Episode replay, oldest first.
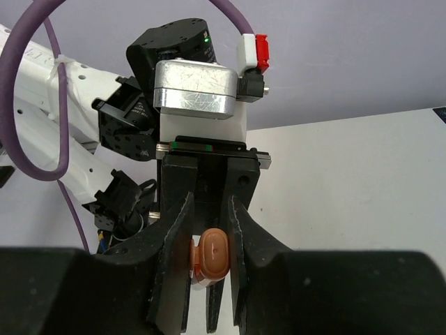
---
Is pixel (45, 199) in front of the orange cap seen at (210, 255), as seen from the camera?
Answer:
no
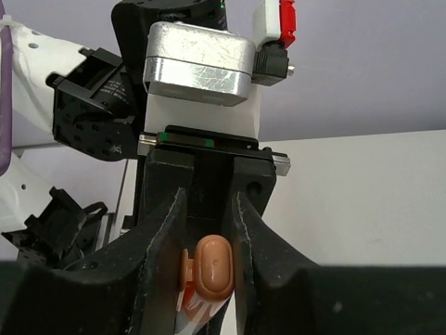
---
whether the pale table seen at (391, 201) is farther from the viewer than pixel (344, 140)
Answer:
no
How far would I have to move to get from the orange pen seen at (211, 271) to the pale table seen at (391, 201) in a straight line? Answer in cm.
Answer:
approximately 53.5 centimeters
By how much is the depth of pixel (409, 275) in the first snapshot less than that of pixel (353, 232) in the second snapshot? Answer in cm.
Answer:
50.9 centimeters
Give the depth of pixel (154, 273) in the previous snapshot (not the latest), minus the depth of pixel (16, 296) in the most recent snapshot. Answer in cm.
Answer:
3.1 centimeters
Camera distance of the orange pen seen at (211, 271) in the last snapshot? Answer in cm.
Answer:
approximately 11.9 centimeters
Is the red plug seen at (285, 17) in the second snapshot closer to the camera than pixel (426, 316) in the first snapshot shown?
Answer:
no
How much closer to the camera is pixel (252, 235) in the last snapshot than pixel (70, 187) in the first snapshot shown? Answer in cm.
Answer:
32.2 centimeters
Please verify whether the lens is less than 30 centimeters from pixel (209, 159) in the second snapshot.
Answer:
yes
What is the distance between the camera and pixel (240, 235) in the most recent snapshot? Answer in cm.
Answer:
approximately 10.0 centimeters
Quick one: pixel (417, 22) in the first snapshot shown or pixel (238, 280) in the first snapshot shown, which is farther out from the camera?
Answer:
pixel (417, 22) in the first snapshot shown
